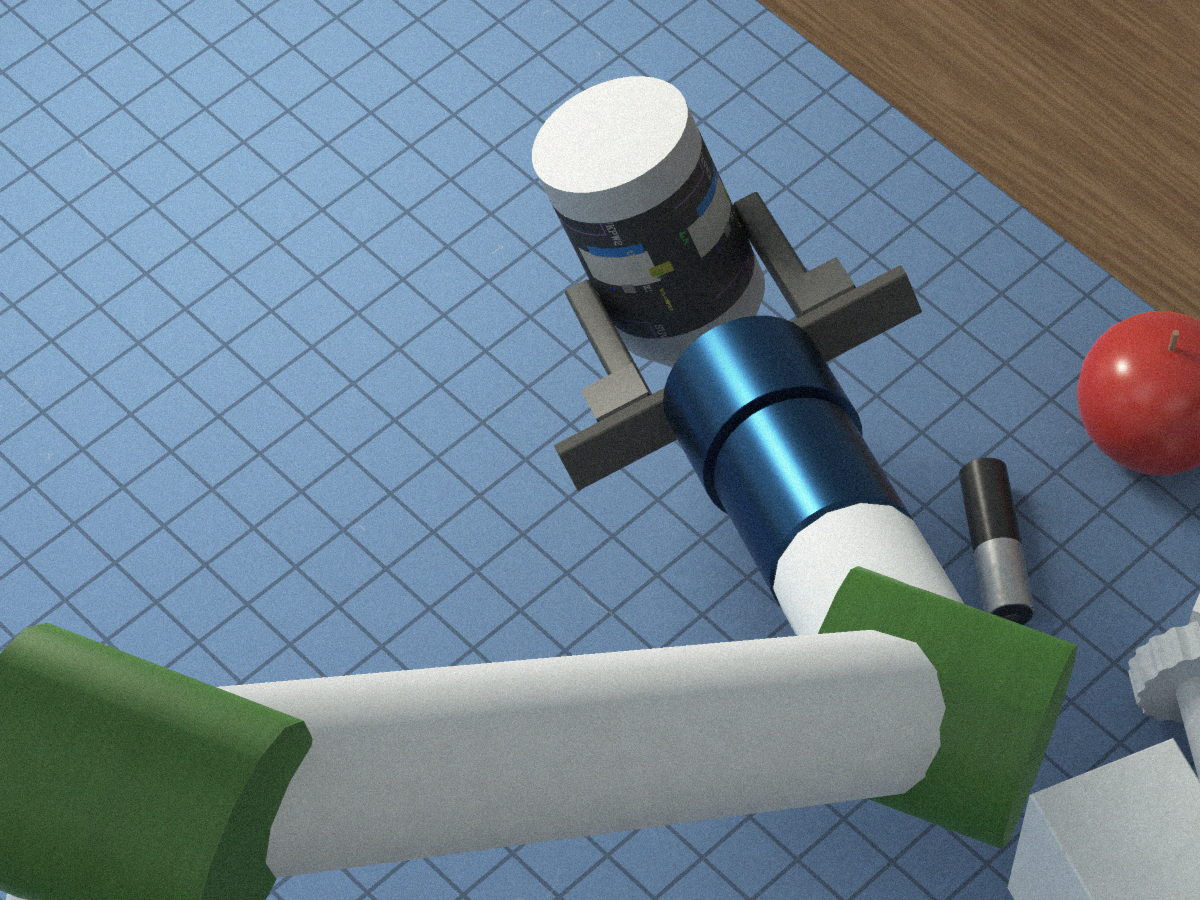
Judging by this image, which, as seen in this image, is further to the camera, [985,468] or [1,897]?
[985,468]

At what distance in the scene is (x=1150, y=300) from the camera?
2.40 metres

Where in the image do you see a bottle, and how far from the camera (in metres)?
(648, 215), 1.255 metres

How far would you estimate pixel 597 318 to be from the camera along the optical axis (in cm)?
128.3

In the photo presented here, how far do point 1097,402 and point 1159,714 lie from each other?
0.12 meters

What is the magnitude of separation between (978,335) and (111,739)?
608 millimetres

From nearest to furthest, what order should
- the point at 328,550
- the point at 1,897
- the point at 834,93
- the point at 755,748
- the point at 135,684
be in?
1. the point at 135,684
2. the point at 755,748
3. the point at 1,897
4. the point at 328,550
5. the point at 834,93

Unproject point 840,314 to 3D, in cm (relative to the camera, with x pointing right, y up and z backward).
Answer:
(8.2, 4.6, -124.3)

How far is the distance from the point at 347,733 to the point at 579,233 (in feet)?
1.22

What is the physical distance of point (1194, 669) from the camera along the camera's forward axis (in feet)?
4.24

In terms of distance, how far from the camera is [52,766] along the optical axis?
884 mm

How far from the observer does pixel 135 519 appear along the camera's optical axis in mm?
1364

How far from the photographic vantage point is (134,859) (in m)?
0.88

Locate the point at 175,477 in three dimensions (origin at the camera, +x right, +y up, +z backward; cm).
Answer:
(-16.1, -1.0, -137.5)

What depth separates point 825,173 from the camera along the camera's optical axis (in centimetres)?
146.3

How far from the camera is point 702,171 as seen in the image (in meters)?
1.26

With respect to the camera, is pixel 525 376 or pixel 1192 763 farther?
pixel 525 376

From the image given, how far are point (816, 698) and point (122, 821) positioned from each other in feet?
0.82
